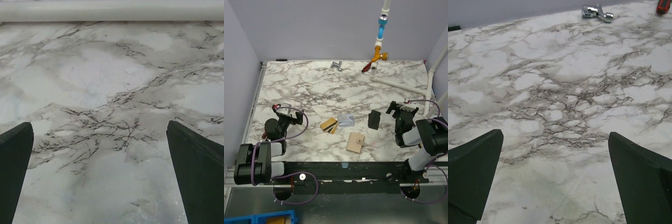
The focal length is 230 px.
How much lateral travel brings the tool tip in line with the white pipe at (119, 10)? Round it. -> Right 0.02 m
What's the remaining forward stroke to the white pipe at (119, 10)? Round it. -> Around 0.18 m
